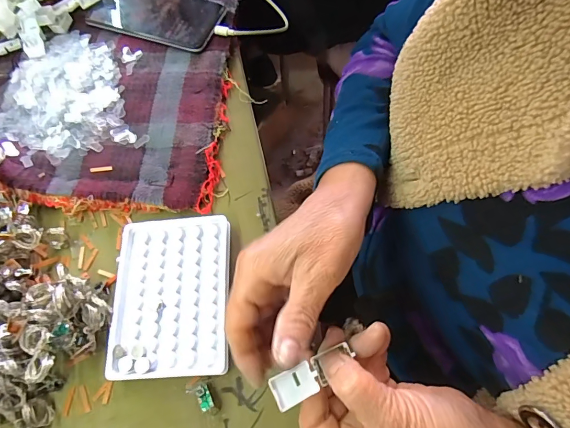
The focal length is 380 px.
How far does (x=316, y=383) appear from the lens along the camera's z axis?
232 mm

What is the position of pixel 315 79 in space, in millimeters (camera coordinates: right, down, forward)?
(109, -485, 1370)

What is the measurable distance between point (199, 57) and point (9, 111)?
211 mm

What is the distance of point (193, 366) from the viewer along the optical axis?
29.0 cm

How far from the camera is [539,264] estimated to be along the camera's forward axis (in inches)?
8.88

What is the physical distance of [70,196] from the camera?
363 mm

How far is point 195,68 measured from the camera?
0.417 meters

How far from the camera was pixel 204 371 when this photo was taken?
0.944 feet

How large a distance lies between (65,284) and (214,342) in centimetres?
13.2

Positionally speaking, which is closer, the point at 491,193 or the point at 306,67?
the point at 491,193

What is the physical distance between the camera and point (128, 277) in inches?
12.97

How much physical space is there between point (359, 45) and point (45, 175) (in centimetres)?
32.8

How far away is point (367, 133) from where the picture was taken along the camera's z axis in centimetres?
28.6

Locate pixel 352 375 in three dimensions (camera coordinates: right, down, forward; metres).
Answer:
(0.037, 0.089, 0.212)

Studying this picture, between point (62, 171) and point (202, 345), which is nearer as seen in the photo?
point (202, 345)

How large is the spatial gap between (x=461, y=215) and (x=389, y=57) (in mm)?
164

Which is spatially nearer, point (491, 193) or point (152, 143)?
point (491, 193)

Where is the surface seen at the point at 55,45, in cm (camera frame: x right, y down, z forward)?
(-26.6, -19.6, 44.0)

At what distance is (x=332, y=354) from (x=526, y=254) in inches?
5.18

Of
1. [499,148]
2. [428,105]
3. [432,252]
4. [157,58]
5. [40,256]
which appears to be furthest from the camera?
[157,58]

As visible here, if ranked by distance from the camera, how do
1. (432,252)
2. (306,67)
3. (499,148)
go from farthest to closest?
1. (306,67)
2. (432,252)
3. (499,148)

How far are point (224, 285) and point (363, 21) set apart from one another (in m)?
0.684

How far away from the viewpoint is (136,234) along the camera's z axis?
1.123 feet
